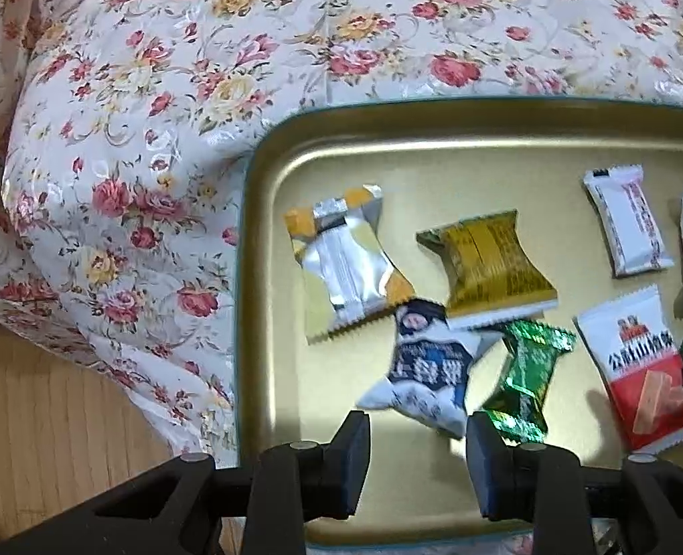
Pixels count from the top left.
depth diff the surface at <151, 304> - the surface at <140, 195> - 1.9 inches.
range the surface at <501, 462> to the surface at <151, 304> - 11.2 inches.
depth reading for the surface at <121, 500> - 3.0 inches.
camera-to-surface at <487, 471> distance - 3.8 inches.
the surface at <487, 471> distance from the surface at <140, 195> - 10.0 inches.
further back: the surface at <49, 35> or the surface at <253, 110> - The surface at <49, 35>.
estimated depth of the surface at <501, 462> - 3.8 inches.
